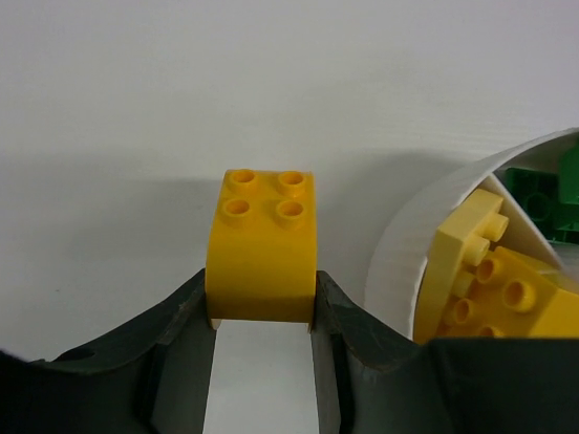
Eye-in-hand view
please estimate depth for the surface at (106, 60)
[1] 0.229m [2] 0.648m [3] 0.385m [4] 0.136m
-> 1
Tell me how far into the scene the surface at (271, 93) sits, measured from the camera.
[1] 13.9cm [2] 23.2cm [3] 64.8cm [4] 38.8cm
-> 2
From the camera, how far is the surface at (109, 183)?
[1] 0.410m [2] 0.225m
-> 2
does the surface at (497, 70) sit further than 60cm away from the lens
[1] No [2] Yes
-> 1
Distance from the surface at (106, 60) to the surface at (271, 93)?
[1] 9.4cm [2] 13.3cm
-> 1
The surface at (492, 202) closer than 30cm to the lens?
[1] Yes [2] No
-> 1
